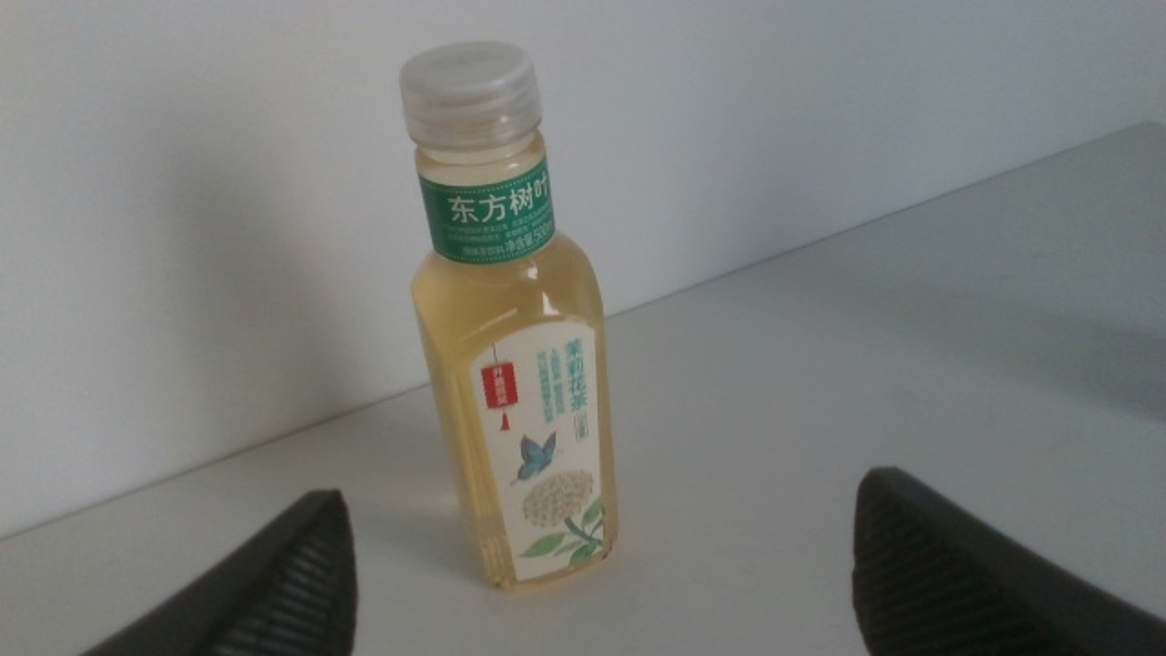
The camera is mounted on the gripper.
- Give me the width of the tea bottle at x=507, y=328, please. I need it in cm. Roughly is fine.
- I'd say 6 cm.
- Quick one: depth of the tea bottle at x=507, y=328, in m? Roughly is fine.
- The tea bottle at x=507, y=328 sits about 0.25 m away.
